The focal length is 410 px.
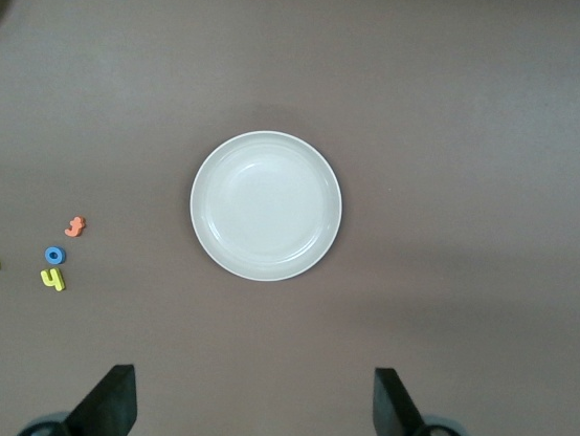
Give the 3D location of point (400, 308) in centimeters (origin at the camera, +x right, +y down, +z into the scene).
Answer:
(15.9, 13.1, 58.1)

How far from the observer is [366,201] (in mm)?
558

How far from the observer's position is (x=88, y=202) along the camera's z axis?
1.848 feet

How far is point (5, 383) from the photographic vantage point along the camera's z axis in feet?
1.998

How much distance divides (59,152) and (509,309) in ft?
2.205

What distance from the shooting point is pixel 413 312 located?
582mm

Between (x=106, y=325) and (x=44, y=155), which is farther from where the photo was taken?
(x=106, y=325)

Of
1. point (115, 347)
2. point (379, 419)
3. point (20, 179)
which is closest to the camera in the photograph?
point (379, 419)

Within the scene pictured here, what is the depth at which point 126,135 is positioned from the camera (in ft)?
1.797

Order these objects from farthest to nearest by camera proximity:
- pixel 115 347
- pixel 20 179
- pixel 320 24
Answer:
pixel 115 347
pixel 20 179
pixel 320 24

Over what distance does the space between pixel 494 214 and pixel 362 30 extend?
303mm

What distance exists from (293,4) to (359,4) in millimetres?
84

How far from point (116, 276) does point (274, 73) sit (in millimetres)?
360

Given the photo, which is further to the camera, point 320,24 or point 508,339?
point 508,339

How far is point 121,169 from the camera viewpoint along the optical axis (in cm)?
55.5

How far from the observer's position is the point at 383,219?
1.844 ft

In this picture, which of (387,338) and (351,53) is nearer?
(351,53)

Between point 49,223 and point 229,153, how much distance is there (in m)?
0.280

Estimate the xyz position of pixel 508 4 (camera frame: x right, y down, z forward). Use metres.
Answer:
(0.276, -0.269, 0.518)

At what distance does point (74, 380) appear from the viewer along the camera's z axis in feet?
1.990

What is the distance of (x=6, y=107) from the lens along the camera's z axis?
54.4 cm

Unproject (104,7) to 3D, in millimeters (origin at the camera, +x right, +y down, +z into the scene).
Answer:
(-240, -271, 524)

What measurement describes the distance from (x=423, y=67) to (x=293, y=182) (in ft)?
0.737
